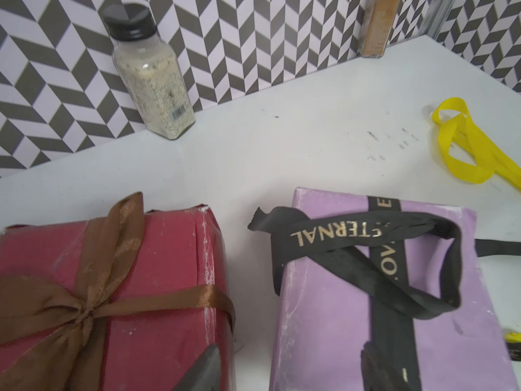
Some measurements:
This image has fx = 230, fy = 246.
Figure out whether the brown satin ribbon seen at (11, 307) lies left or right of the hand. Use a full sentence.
With the gripper as reference, the brown satin ribbon seen at (11, 307) sits to the left.

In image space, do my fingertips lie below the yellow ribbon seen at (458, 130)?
Yes.

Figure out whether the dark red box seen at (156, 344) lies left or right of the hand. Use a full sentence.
With the gripper as reference, the dark red box seen at (156, 344) sits to the left.

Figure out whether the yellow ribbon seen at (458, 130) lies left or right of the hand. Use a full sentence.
With the gripper as reference, the yellow ribbon seen at (458, 130) sits to the right.

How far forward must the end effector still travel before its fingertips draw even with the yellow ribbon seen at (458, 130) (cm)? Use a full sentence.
To be level with the yellow ribbon seen at (458, 130), the gripper must still advance 29.6 cm.

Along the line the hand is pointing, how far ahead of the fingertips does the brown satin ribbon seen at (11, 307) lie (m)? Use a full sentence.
In the gripper's forward direction, the gap from the tips to the brown satin ribbon seen at (11, 307) measures 0.026 m.

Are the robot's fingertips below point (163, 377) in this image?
No.

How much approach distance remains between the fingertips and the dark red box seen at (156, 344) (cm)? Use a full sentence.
The forward offset of the dark red box seen at (156, 344) from the gripper's fingertips along the gripper's axis is 1.9 cm.

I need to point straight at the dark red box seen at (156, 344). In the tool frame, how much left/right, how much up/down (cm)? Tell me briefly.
You'd move 6.5 cm left and 2.6 cm down.

